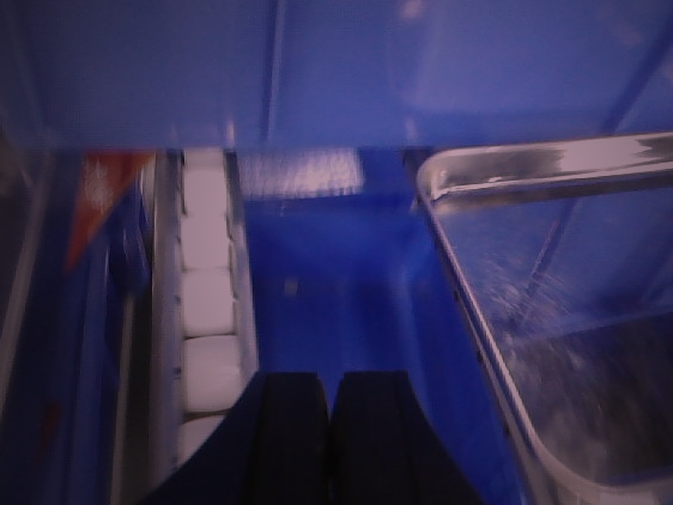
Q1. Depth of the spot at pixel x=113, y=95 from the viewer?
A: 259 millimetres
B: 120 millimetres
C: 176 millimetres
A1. A

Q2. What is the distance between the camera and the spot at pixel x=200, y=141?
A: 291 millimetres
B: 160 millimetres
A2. A

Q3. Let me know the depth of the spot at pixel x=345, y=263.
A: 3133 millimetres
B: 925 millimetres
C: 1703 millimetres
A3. B

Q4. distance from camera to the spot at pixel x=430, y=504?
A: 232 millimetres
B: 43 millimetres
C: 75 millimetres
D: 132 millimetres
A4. C

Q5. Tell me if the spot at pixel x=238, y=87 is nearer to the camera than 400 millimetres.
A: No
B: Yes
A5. B

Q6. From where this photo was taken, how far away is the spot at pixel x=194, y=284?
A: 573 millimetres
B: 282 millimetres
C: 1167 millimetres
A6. B

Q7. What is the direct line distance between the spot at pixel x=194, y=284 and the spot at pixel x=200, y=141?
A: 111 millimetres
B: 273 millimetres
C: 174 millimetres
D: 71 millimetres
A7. D

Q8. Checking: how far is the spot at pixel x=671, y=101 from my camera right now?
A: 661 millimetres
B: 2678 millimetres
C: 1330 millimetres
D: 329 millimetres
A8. D

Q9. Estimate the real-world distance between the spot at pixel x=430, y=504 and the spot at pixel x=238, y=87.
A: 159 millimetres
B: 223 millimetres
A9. B

